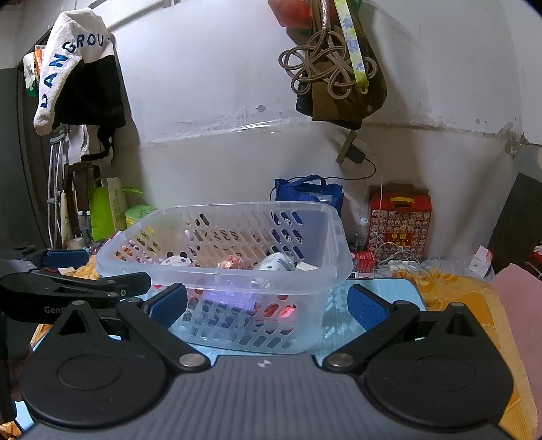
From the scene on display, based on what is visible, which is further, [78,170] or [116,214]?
[78,170]

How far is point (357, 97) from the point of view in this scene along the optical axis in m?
0.614

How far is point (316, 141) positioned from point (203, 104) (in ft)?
1.622

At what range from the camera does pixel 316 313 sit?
237 millimetres

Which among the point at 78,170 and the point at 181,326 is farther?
the point at 78,170

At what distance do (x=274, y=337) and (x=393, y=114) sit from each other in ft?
2.947

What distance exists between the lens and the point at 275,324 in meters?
0.242

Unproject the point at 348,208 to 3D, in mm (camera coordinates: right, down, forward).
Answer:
(324, -71, 982)

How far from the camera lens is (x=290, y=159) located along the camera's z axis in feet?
3.166

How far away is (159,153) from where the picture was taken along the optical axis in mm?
1068

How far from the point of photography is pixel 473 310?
496 mm

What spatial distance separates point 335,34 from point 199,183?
0.813m

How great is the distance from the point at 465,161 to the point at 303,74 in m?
0.743

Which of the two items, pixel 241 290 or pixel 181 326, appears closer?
pixel 241 290

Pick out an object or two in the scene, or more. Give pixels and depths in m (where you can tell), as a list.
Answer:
- basket (305, 270)
- red box (399, 220): 0.900 m
- light blue mat (397, 289): 0.348 m
- pink cloth (518, 304)

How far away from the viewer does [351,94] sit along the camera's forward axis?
0.607 meters

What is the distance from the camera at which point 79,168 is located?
1.155m

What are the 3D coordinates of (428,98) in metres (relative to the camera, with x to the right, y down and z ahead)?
(0.618, -0.492, 0.736)
